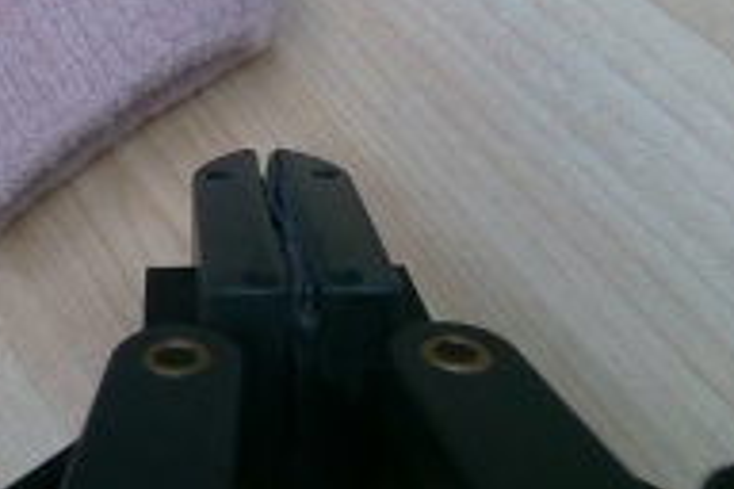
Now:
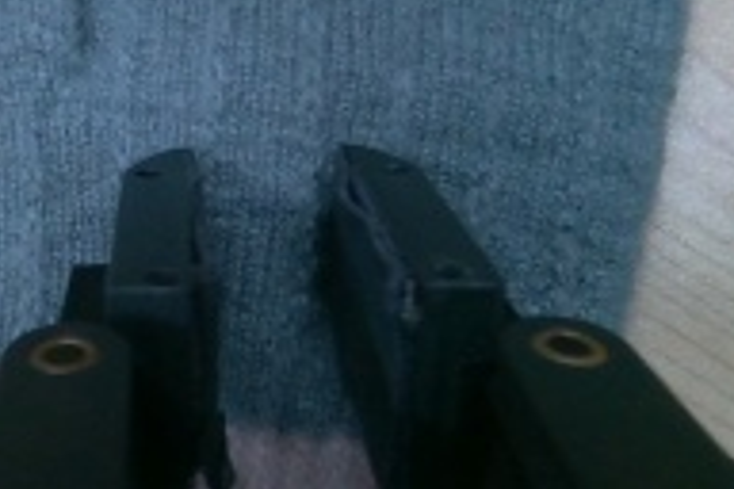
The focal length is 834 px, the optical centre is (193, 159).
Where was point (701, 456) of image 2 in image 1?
on the gripper
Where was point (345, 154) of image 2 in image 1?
on the gripper
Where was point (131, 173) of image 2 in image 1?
on the gripper
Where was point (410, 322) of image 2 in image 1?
on the gripper
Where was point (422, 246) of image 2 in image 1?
on the gripper
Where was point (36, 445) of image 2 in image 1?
on the gripper
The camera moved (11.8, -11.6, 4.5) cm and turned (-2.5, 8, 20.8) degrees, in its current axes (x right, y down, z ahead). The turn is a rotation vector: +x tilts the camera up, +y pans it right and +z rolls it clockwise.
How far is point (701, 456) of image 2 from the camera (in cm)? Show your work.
Same point in image 1: it moves with the camera, so can't triangulate
Estimated depth ≈ 5.5 cm
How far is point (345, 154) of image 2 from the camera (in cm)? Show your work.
Same point in image 1: it moves with the camera, so can't triangulate
Estimated depth ≈ 9.4 cm
